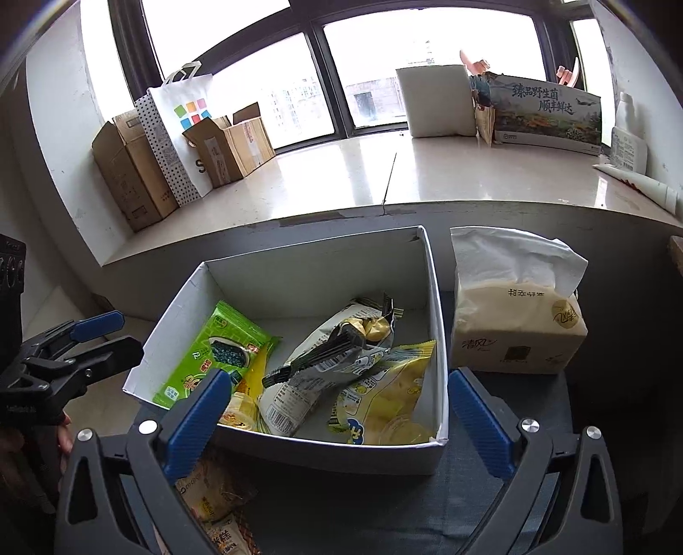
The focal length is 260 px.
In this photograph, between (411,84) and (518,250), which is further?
(411,84)

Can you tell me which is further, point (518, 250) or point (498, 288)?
point (498, 288)

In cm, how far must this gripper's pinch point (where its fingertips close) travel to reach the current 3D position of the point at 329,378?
6.7

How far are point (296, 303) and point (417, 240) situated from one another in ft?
0.580

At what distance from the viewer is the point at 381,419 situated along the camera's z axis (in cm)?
18.7

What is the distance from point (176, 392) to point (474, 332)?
0.302 meters

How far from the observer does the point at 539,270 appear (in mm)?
172

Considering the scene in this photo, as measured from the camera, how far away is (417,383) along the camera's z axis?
188 mm

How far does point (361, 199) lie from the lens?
0.311m

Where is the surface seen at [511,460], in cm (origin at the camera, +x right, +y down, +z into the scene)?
(5.1, 4.9, 5.2)

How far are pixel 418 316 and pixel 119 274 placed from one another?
819mm

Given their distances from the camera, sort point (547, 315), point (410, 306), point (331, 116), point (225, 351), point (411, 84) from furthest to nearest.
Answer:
point (331, 116) > point (411, 84) > point (410, 306) > point (225, 351) > point (547, 315)

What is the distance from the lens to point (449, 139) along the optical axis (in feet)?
1.528

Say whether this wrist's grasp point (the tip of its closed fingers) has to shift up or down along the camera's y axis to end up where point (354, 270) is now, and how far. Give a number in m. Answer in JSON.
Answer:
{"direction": "up", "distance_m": 0.064}

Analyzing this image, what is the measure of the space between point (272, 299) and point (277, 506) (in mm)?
257

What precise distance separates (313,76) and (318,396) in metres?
0.863

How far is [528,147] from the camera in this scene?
14.18 inches

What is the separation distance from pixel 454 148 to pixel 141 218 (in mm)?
917

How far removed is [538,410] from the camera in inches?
7.23

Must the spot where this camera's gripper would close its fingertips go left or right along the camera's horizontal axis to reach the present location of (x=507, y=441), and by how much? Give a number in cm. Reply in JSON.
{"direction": "right", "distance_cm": 5.0}

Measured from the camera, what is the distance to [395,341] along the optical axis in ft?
0.976

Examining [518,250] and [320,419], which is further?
[320,419]

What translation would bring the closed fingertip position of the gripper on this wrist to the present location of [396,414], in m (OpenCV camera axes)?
(0.047, 0.059, 0.061)

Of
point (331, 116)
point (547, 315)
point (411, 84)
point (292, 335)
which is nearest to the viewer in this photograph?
point (547, 315)

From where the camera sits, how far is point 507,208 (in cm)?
23.6

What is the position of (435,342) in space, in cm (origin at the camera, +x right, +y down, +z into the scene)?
(7.4, 3.5, 18.5)

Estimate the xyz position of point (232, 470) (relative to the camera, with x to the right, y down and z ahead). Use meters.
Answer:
(-0.113, 0.190, 0.221)
